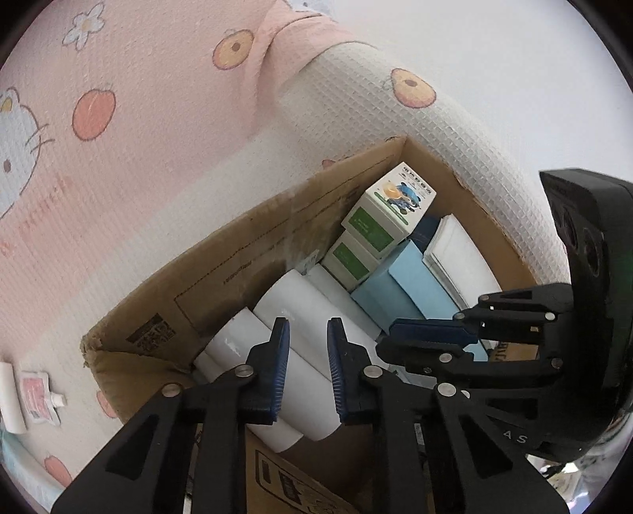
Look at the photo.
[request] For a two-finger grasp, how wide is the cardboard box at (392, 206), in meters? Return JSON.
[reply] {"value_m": 0.046}
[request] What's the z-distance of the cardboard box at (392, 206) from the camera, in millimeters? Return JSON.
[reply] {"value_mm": 173}
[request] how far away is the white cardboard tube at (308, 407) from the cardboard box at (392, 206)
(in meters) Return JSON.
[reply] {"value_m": 0.153}
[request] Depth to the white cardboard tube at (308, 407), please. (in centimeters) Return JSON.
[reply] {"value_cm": 13.4}
